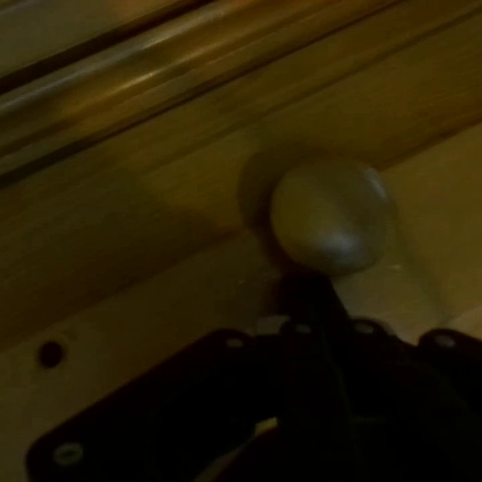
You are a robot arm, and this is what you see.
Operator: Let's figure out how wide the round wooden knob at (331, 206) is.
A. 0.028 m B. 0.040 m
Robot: B.
